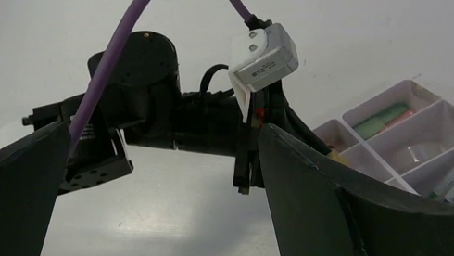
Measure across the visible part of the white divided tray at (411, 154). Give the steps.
Actual span ≈ 11.2 cm
Edges: (366, 101), (444, 174)
Span in the image = √((444 − 366)² + (174 − 101)²) = 107 px
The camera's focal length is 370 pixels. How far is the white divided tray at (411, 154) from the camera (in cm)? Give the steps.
Depth = focal length × actual span ÷ span in the image = 370 × 11.2 ÷ 107 = 38.7 cm
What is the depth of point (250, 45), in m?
0.271
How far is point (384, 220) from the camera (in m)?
0.060
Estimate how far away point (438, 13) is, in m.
0.515
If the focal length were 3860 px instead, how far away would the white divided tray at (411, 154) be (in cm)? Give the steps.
Depth = focal length × actual span ÷ span in the image = 3860 × 11.2 ÷ 107 = 404.0 cm
